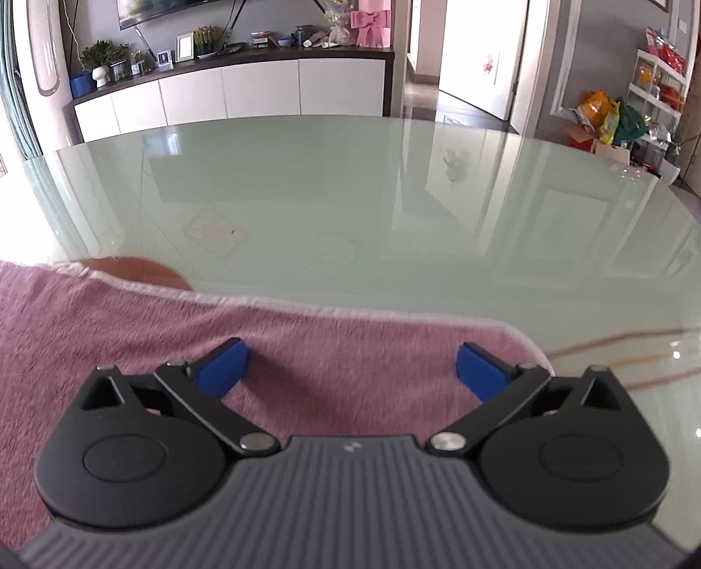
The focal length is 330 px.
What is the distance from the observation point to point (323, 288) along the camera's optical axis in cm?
19.0

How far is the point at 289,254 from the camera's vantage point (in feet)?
0.690

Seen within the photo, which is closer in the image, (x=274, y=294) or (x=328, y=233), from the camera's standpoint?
(x=274, y=294)

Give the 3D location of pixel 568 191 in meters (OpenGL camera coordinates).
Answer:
(0.233, 0.091, -0.291)

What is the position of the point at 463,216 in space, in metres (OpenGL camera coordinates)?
(0.086, 0.047, -0.245)

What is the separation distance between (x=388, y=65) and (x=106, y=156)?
3.902 feet

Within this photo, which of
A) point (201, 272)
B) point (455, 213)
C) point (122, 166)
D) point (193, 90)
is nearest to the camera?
point (201, 272)

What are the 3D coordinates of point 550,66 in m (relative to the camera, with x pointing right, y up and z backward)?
(1.097, 1.172, -1.300)

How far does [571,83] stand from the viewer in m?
1.327

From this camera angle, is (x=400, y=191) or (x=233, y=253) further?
(x=400, y=191)

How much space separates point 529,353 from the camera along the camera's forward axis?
15.8cm

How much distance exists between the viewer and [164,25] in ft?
4.127

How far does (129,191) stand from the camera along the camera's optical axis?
274 mm

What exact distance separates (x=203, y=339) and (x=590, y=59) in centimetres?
216.9

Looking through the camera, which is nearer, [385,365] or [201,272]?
[385,365]

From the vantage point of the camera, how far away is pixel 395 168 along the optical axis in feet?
0.959

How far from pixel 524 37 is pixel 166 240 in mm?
2187

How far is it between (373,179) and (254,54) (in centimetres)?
143.8

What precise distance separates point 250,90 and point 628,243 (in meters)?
1.539

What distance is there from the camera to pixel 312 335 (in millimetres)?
169

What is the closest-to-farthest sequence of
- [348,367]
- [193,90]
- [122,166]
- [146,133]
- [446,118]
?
[348,367]
[122,166]
[146,133]
[193,90]
[446,118]

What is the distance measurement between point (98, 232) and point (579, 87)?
85.62 inches

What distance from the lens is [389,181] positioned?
27.6 centimetres
